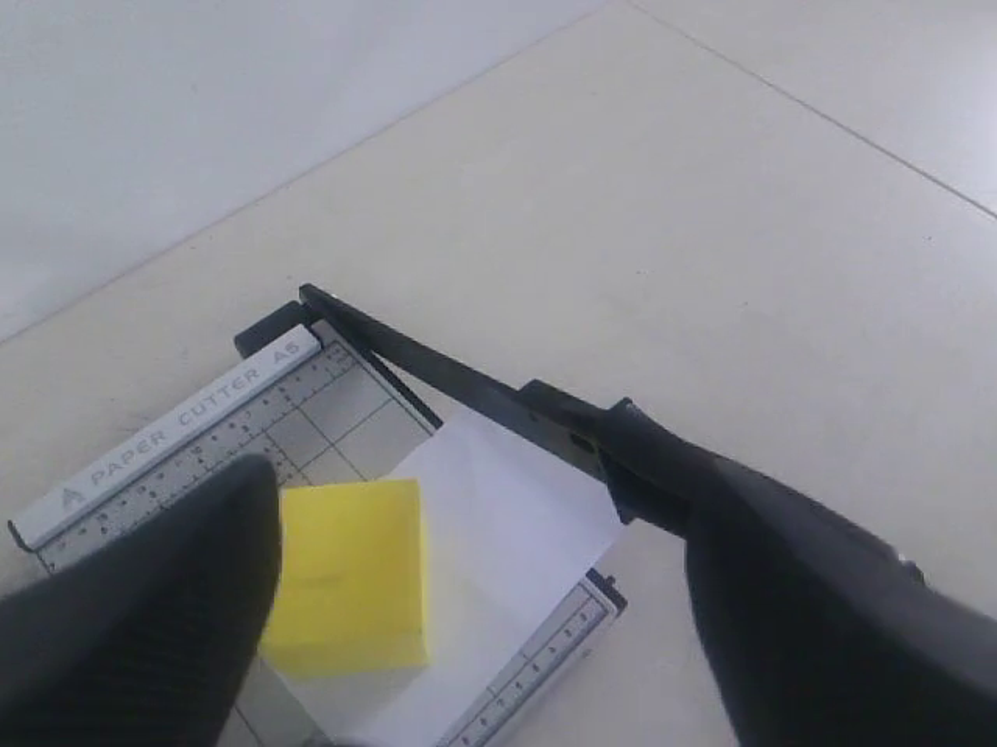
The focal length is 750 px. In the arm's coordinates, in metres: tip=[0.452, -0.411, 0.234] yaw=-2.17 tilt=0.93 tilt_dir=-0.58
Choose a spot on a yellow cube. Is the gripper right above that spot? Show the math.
Yellow cube: at (348, 613)
Going straight down, the gripper lands at: (479, 707)
Offset right in the image ≈ -0.049 m
Offset up in the image ≈ 0.024 m
Image right, in the arm's axes = (cos(yaw), sin(yaw)) = (cos(-2.17), sin(-2.17)) = (-0.564, -0.826)
Image up, in the arm's axes = (-sin(yaw), cos(yaw)) = (0.826, -0.564)
Move = offset right · image right + offset up · image up = -0.049 · (-0.564, -0.826) + 0.024 · (0.826, -0.564) = (0.047, 0.027) m
New position = tip + move = (0.452, -0.411) + (0.047, 0.027) = (0.499, -0.384) m
Length of the move = √(0.047² + 0.027²) = 0.054 m
Lined up (within 0.02 m)? 0.054 ≥ 0.02, so no
